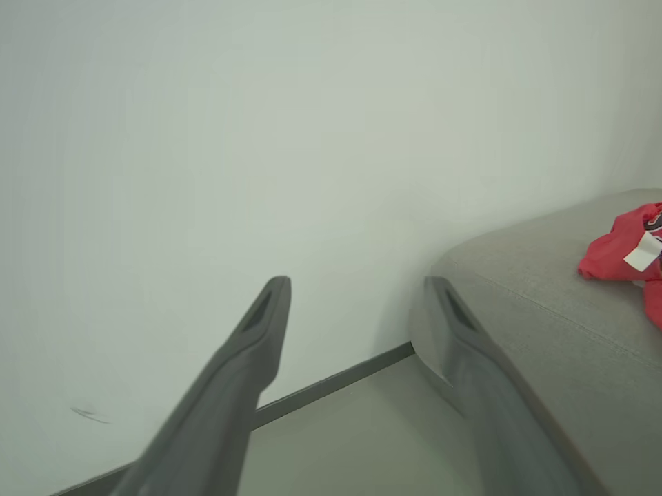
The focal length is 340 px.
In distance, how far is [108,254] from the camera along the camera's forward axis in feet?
1.331

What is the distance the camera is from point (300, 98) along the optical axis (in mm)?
426

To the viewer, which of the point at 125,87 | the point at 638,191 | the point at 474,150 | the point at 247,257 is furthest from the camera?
the point at 638,191

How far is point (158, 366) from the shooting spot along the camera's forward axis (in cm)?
49.7

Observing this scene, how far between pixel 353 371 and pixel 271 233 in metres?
0.383

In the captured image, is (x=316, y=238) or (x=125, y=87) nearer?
(x=125, y=87)

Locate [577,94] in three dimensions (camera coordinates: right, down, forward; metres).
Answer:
(0.557, -0.350, 0.691)

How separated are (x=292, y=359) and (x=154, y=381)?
21.7 cm

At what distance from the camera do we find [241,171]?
0.436m

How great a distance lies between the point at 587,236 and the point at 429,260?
28.9cm

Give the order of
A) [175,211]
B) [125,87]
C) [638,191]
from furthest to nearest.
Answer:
[638,191] → [175,211] → [125,87]

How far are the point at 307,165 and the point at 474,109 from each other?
0.328 m

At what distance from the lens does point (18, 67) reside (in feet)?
0.980

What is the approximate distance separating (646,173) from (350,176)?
1298 millimetres

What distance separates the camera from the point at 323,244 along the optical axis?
1.797ft

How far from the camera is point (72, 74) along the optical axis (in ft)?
1.044

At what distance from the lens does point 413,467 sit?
1.820ft

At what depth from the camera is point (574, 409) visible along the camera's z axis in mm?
386

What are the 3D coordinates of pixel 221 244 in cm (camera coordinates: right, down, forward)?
(-14.6, -0.4, 46.6)

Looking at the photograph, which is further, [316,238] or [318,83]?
[316,238]

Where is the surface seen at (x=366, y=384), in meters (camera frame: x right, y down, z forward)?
(0.075, 0.287, 0.709)

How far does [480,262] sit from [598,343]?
0.196 metres

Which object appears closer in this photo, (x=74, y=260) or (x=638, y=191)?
(x=74, y=260)
